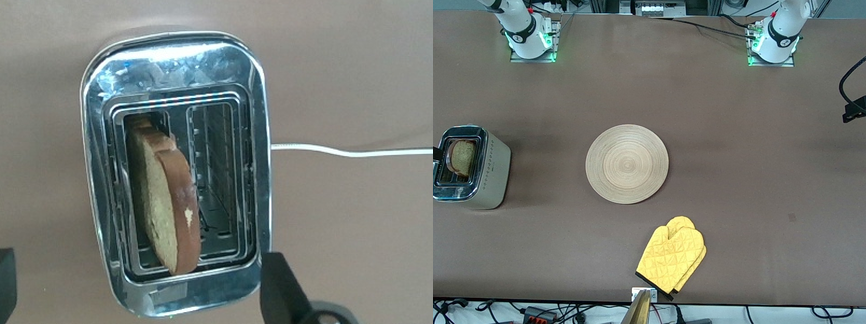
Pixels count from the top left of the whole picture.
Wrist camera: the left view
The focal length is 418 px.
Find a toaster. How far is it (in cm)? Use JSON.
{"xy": [106, 173], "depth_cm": 34.0}
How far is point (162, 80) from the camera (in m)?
0.327
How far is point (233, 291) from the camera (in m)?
0.380
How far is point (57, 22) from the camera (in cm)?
48.2
